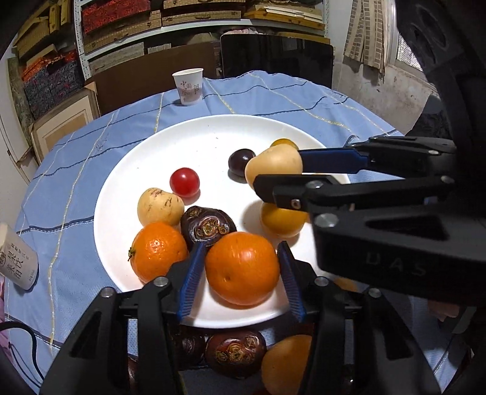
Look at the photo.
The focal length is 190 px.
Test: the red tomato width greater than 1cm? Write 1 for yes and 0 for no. 1
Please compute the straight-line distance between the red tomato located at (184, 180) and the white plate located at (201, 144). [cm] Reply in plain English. It's about 9.5cm.
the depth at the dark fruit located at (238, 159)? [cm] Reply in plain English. Roughly 19.1cm.
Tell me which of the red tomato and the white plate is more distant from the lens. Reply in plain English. The white plate is further.
